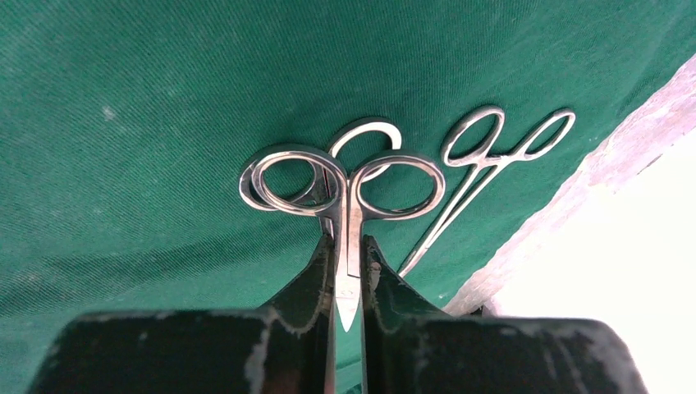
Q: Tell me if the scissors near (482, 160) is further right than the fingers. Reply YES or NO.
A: YES
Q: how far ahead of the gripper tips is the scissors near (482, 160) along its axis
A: ~2.4 cm
